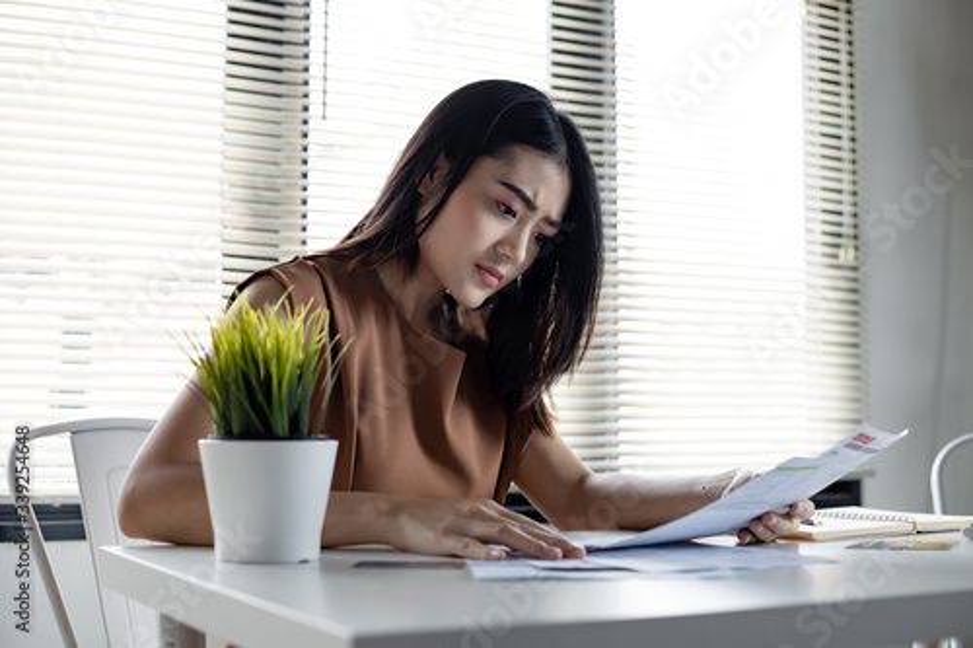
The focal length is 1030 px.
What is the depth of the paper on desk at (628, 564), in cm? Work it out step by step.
Endpoints: (466, 566), (822, 557)
True size ≈ 30.2 cm
Apparent size = √((822 − 466)² + (566 − 557)²) = 356 px
Distance = focal length × true size ÷ apparent size = 1030 × 30.2 ÷ 356 = 87.4 cm
